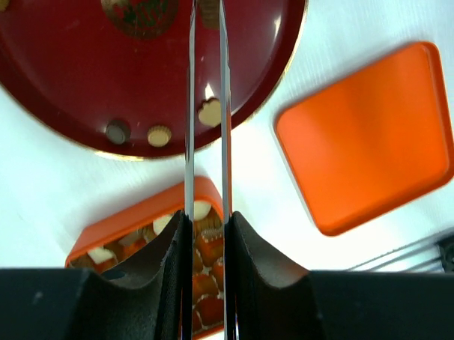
Which half of the photo could you skip when looking for the orange lid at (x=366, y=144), right or left? Format: JSON
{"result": "left"}
Should the gripper head left in the camera's view if it wants to get sideways closer to the orange lid? Format: JSON
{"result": "no"}
